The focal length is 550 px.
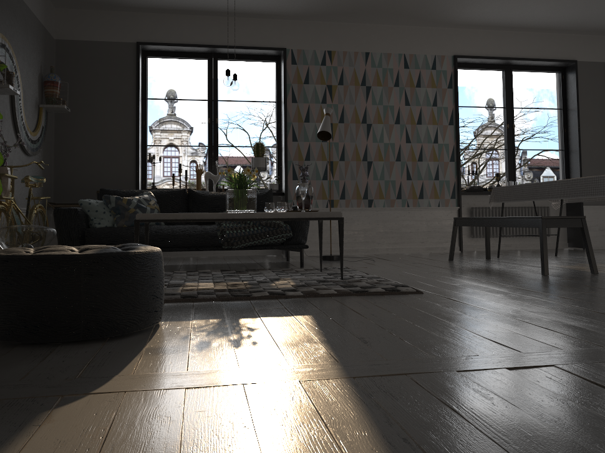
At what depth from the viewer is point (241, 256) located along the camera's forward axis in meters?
6.97

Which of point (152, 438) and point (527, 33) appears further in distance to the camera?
point (527, 33)

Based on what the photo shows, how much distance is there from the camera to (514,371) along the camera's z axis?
1.68 m

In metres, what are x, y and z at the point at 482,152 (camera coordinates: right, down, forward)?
(3.56, -1.47, 10.88)

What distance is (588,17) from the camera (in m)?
6.95

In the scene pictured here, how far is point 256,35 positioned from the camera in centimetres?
679

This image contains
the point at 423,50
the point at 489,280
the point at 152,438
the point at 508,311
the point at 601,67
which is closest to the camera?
the point at 152,438

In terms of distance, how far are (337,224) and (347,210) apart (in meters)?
0.22

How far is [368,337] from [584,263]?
4.07 metres

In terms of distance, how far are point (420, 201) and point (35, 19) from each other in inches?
196

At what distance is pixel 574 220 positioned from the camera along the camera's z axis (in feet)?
14.5

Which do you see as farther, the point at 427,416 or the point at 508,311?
the point at 508,311

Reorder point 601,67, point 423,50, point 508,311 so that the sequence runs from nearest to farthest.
point 508,311 < point 423,50 < point 601,67

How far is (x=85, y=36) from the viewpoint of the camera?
6.42 m

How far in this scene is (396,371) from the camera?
5.47 ft

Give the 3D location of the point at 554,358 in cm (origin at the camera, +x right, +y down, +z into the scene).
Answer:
(80, 42, 181)

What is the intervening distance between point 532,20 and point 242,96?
31921mm

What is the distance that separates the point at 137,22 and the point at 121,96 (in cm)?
93

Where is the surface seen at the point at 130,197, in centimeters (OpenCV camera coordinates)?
(-165, -28, 527)

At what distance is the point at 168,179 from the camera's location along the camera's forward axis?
36.7 meters

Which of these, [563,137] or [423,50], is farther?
[563,137]

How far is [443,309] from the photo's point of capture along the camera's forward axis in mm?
2780

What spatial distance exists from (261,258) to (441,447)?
212 inches
